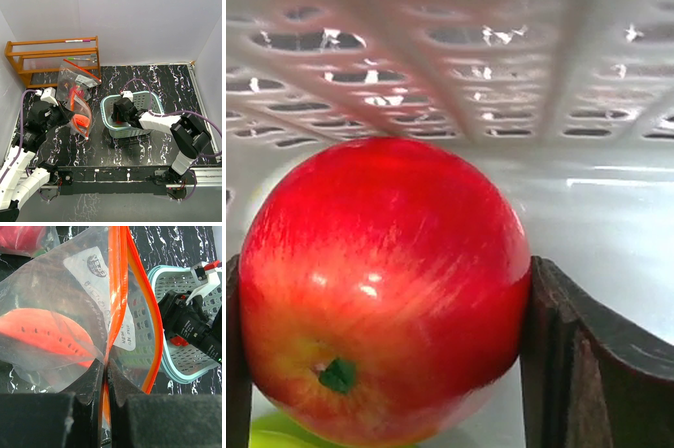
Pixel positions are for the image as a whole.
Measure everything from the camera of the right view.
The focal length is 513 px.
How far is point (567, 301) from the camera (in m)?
0.10
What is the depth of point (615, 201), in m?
0.17
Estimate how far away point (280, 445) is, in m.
0.16
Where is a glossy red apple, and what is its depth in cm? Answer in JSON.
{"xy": [383, 282], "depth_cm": 10.0}
